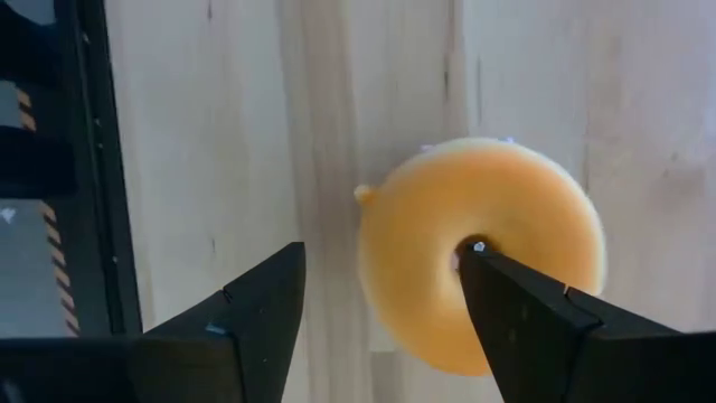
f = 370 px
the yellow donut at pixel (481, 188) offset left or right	3 centimetres right
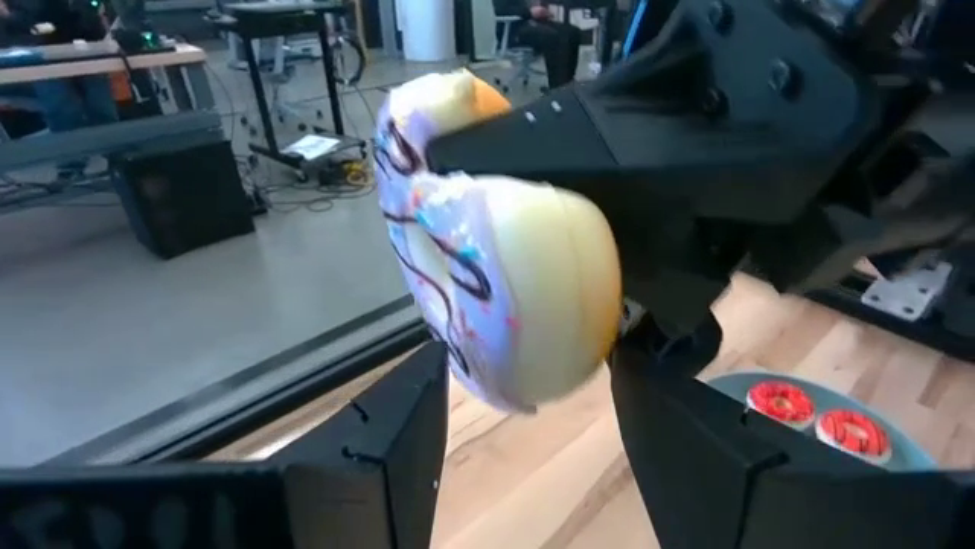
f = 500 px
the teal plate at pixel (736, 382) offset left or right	20 centimetres right
